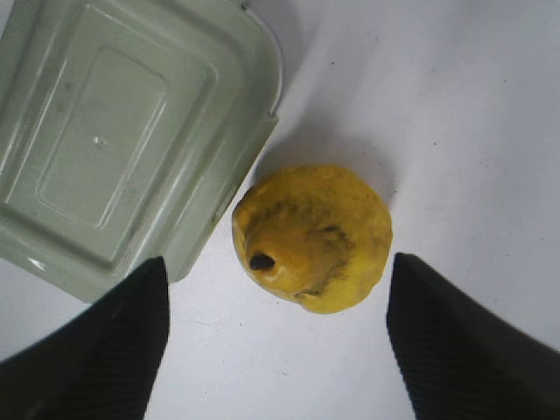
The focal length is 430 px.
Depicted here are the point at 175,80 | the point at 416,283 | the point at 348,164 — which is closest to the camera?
the point at 416,283

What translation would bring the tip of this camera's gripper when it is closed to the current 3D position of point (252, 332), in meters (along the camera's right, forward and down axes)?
(-0.017, 0.139, 0.058)

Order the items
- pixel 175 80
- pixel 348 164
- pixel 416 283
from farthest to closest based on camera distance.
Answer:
1. pixel 348 164
2. pixel 175 80
3. pixel 416 283

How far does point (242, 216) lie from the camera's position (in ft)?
0.62

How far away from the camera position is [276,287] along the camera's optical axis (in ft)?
0.51

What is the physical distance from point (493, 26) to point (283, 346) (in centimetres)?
20.5

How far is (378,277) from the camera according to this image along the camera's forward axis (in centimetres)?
19.2

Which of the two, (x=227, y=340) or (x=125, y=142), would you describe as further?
(x=227, y=340)

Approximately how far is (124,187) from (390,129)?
0.430 feet

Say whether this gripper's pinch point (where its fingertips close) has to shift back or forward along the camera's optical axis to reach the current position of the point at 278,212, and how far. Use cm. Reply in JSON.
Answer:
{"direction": "forward", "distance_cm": 5.2}

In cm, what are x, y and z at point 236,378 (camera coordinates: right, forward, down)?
(-2.8, 27.0, 11.5)

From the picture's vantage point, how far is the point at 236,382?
0.27m

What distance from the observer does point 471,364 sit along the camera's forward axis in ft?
0.25

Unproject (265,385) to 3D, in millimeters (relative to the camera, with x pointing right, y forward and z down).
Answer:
(-10, 269, 119)

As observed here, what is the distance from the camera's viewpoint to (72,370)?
68 mm

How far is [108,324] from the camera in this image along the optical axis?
8.3cm

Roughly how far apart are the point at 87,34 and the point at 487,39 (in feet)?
0.58

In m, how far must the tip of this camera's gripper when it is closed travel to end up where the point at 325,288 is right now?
0.06

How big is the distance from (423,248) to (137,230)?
14.8cm

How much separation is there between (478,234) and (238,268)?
0.13 m

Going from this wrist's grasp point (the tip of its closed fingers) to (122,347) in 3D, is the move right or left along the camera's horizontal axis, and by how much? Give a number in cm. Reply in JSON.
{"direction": "left", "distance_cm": 3.1}

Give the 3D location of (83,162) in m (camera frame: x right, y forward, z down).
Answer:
(-0.081, 0.175, -0.013)

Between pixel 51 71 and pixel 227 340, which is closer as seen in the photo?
pixel 51 71

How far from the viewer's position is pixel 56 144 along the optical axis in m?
0.17

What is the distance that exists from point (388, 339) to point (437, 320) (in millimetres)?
176

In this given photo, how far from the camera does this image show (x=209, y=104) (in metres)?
0.17
